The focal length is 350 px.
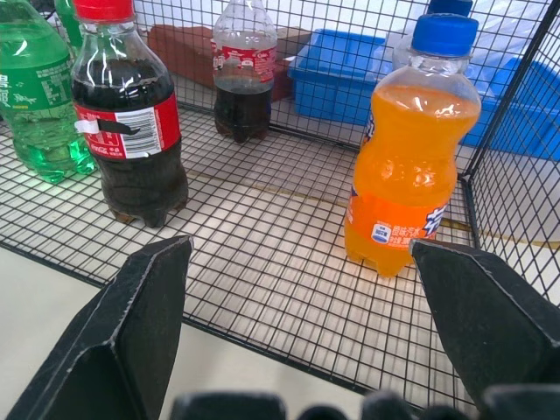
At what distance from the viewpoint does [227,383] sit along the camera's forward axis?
19.0cm

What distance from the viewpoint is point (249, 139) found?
0.42m

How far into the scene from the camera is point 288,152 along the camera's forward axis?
40.3cm

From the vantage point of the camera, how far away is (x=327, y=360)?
0.21m

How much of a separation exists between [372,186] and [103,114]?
180 mm

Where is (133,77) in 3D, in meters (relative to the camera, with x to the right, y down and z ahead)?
(-0.092, -0.085, 0.218)

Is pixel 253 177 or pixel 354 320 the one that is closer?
pixel 354 320

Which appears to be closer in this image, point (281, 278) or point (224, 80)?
point (281, 278)

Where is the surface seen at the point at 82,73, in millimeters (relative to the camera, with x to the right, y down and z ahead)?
(-124, -87, 216)

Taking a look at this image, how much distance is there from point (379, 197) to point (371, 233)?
0.097 ft

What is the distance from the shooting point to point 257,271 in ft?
0.85

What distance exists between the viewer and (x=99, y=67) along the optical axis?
21.3 cm

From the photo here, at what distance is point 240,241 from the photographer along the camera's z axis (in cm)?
28.3

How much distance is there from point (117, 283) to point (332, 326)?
0.18 meters

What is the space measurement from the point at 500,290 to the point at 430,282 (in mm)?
27

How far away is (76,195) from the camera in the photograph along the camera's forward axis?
0.31 meters

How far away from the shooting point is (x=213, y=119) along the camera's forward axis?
0.46 metres

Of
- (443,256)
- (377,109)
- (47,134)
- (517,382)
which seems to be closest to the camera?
(517,382)

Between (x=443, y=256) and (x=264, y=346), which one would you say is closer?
(x=443, y=256)

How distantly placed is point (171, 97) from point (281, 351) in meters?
0.19

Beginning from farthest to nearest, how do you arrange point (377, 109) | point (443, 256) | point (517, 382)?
1. point (377, 109)
2. point (443, 256)
3. point (517, 382)

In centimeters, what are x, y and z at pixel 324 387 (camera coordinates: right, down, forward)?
(2.7, 10.0, 19.3)

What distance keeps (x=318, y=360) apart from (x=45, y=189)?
28.8cm
